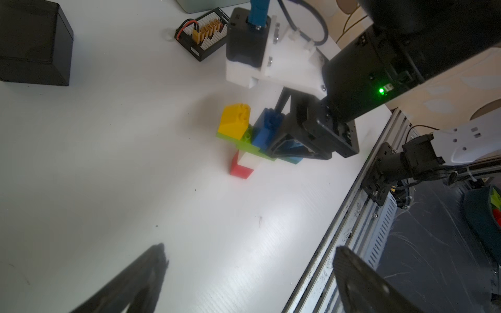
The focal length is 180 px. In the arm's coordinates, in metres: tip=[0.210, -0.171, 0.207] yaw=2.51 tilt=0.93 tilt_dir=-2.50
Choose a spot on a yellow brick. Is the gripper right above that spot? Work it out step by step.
Yellow brick: at (233, 124)
Where the gripper would land: (202, 241)
Error right in the image: about 0.014 m
Error up in the image: about 0.137 m
Image right, in the arm's axes = (cos(yaw), sin(yaw)) = (cos(2.51), sin(2.51)) = (-0.807, 0.590)
Image up, in the arm's axes = (-sin(yaw), cos(yaw)) = (-0.590, -0.807)
Move = error right * image right + error up * image up = 0.014 * (-0.807, 0.590) + 0.137 * (-0.590, -0.807) = (-0.092, -0.102) m
Goal = tip + move = (0.210, -0.171) + (-0.092, -0.102) = (0.118, -0.273) m
Length of the move = sqrt((-0.092)^2 + (-0.102)^2) = 0.137 m
Lined up (within 0.02 m)? 0.137 >= 0.02, so no
